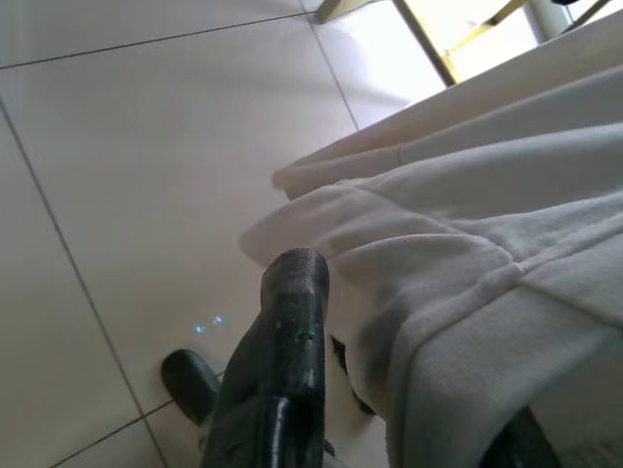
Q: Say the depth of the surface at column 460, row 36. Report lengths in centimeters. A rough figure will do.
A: Approx. 103 centimeters.
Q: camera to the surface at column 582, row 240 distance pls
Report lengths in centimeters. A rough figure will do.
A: Approx. 8 centimeters.
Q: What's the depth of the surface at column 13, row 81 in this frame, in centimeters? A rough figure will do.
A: Approx. 62 centimeters.
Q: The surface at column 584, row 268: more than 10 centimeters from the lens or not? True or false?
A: False.
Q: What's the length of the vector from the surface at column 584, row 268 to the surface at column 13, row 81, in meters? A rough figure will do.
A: Approx. 0.78 meters.
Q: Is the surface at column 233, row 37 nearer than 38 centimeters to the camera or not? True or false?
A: False.
